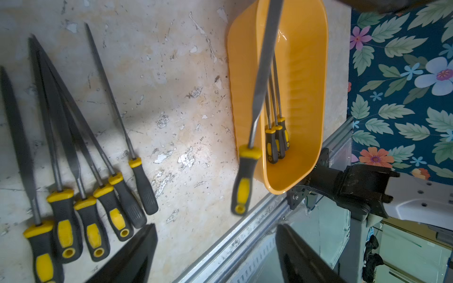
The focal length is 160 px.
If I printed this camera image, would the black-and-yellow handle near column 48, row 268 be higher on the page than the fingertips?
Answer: no
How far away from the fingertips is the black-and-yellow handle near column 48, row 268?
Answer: 161 mm
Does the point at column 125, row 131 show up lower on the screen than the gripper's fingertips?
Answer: no
